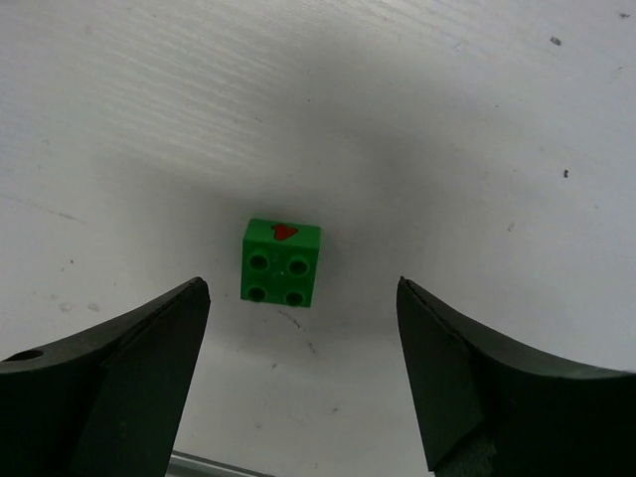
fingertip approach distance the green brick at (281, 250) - 1.6 cm.
